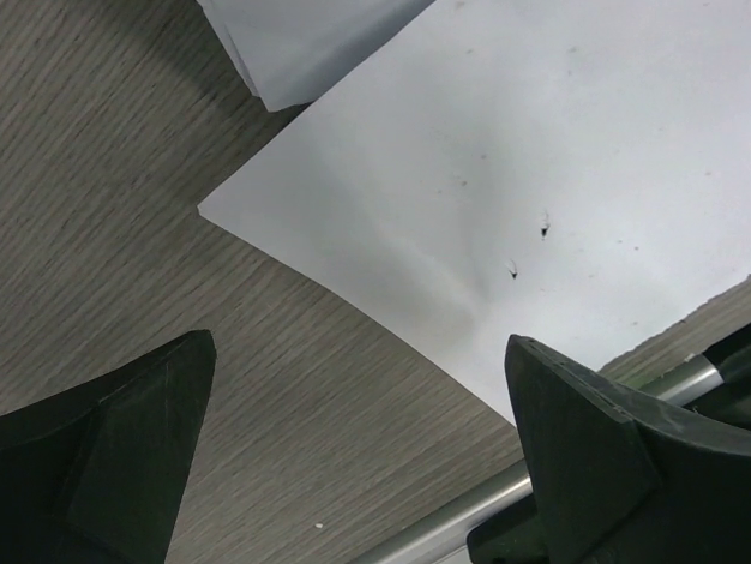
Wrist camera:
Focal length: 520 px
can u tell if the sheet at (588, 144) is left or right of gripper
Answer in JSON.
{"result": "right"}

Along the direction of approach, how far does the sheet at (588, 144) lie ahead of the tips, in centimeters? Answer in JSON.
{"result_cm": 4.5}

